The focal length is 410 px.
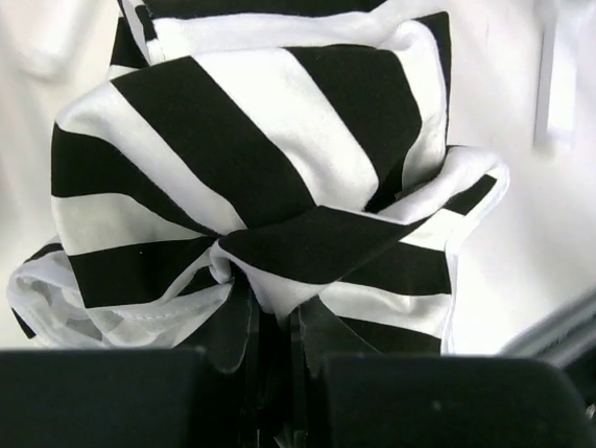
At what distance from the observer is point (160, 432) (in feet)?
0.116

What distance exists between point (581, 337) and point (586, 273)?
0.067 meters

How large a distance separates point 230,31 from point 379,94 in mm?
47

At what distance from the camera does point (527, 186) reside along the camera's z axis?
0.435m

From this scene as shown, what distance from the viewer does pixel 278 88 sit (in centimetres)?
10.2

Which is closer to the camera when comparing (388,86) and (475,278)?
(388,86)

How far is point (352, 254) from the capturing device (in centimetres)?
10.8

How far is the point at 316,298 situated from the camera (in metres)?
0.111

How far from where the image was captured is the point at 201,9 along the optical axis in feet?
0.389

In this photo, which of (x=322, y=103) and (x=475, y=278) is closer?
(x=322, y=103)

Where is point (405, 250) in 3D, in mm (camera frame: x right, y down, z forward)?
(38, 9, 146)

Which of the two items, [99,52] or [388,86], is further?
[99,52]

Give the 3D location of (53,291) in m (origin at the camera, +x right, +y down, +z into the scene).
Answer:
(-0.089, 0.025, 0.144)

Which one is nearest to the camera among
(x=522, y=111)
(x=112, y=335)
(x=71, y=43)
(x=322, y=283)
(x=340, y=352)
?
(x=340, y=352)

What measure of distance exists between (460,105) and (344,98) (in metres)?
0.383

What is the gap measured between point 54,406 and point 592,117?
57.9 cm

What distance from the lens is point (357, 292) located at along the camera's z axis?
0.139 m

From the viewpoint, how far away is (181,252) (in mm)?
127

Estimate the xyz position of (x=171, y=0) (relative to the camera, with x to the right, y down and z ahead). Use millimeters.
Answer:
(-38, -67, 120)

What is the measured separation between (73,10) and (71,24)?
13 millimetres

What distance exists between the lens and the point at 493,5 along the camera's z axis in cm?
47.3

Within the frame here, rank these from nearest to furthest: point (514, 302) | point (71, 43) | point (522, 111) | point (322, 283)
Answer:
point (322, 283), point (71, 43), point (514, 302), point (522, 111)

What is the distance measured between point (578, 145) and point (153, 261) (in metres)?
0.498
